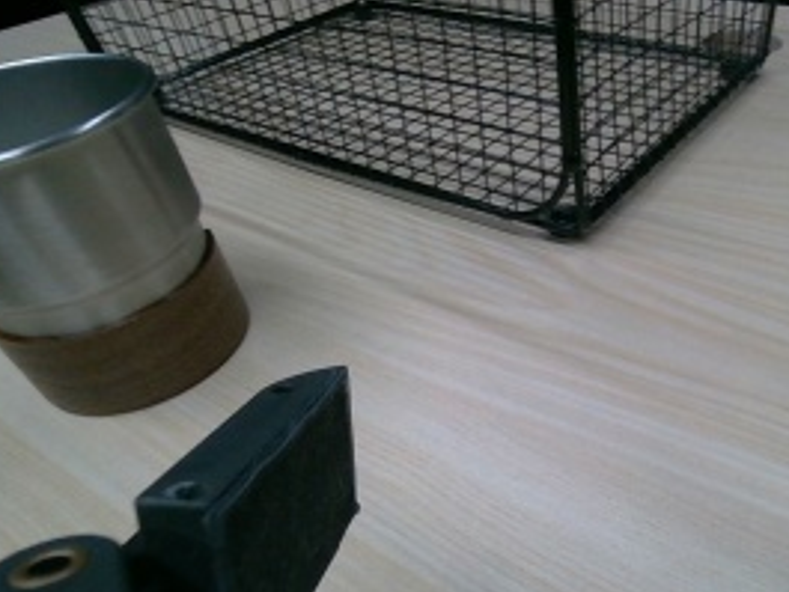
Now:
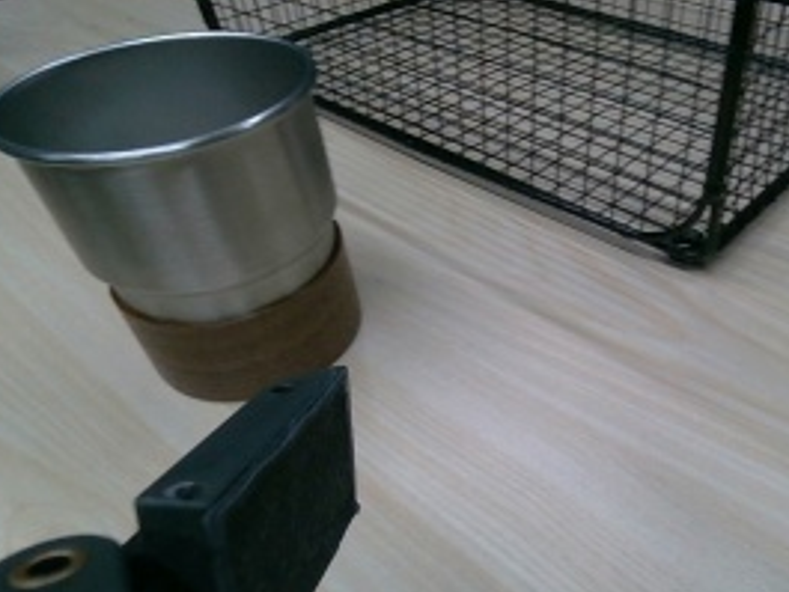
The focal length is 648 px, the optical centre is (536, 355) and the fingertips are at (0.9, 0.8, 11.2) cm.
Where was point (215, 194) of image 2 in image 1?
[60, 200]
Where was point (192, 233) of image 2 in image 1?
[43, 242]
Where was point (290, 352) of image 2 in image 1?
[169, 358]
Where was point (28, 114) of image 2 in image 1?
out of view
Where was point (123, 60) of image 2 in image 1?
out of view
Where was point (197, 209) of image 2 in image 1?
[44, 217]
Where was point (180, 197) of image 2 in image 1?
[23, 207]
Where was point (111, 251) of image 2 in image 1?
out of view
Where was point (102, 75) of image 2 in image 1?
out of view
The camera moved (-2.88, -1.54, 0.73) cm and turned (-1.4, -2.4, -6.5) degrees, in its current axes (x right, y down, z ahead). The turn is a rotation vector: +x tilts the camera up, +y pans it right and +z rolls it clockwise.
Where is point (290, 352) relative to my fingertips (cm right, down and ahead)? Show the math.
In image 1: (169, 358)
Lens distortion: small
With the camera's turn undone = (169, 358) rotated by (1.4, 2.4, 6.5) degrees = (207, 303)
Shift in x = 207 - 290 = -83 px
Pixels from centre = 207 - 536 = -329 px
Depth = (focal length * move right - pixels from centre * move ahead) / shift = (648 * (-2.88) - (-329) * 0.73) / (-83) = (-1866.24 - (-240.17)) / (-83) = -1626.07 / (-83) = 19.6 cm
Right of the camera = (x - centre x) * depth / focal length = (290 - 536) * 19.6 / 648 = -7.4 cm
Down from the camera = (y - centre y) * depth / focal length = (352 - 355) * 19.6 / 648 = -0.1 cm
From the fingertips = (right, down, depth) - fingertips = (-7.4, -0.1, 19.6) - (0.9, 0.8, 11.2) = (-8.3, -0.9, 8.4) cm
Between the fingers? no
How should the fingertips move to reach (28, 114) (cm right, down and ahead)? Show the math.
In image 1: out of view, so can't triangulate
Depth ≈ 16.7 cm
Right of the camera = (x - centre x) * depth / focal length = (28 - 536) * 16.7 / 648 = -13.1 cm
Down from the camera = (y - centre y) * depth / focal length = (114 - 355) * 16.7 / 648 = -6.2 cm
From the fingertips = (right, down, depth) - fingertips = (-13.1, -6.2, 16.7) - (0.9, 0.8, 11.2) = (-14.0, -7.0, 5.5) cm
Between the fingers? no
